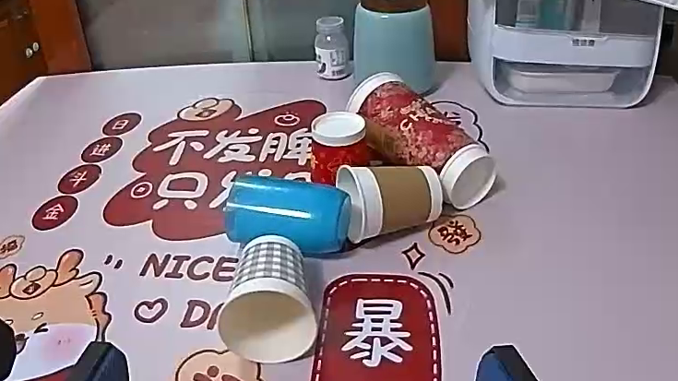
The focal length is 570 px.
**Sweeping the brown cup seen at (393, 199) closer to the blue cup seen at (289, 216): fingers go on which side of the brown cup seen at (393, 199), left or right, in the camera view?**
Right.

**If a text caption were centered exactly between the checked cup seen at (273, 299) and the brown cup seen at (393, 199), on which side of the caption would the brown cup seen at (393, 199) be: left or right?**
Right.

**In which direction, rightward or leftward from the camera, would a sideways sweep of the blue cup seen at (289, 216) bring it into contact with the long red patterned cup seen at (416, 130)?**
Rightward.

